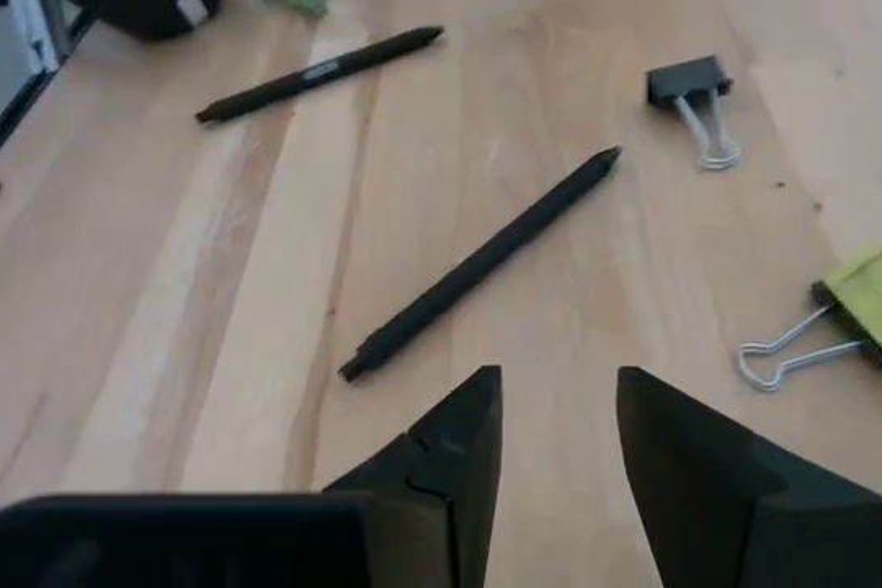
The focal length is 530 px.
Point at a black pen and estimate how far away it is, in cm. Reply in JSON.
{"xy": [409, 41], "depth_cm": 29.6}
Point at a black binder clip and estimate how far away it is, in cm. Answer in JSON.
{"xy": [688, 87], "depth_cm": 23.0}
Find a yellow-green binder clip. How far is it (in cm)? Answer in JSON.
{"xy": [873, 296], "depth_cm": 16.1}
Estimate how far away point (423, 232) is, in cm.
22.4
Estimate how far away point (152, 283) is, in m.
0.23
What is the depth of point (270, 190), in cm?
25.3
